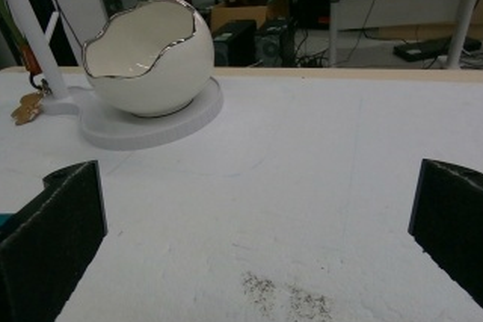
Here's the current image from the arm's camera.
The estimated width of the white egg-shaped bowl is 12.3 cm.
Going straight from the white egg-shaped bowl at x=133, y=53 to the white post at x=23, y=12 covers 13.4 cm.
